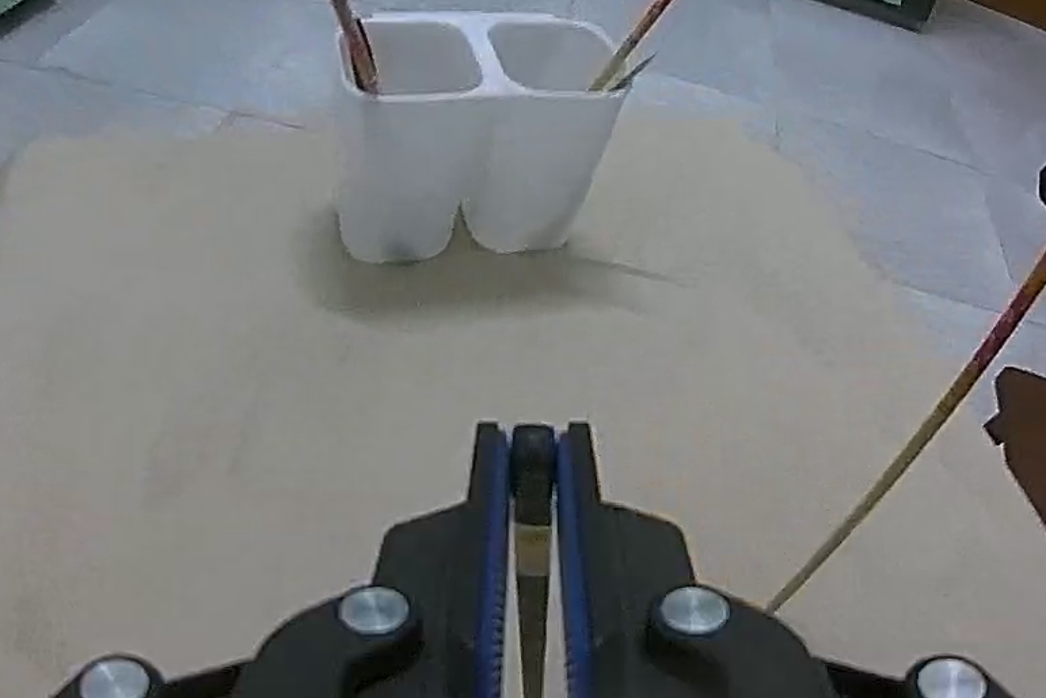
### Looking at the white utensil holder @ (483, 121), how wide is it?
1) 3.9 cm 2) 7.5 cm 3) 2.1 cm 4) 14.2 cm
4

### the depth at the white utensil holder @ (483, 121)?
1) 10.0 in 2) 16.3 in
2

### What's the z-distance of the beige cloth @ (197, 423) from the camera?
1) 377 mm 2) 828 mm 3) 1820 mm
1

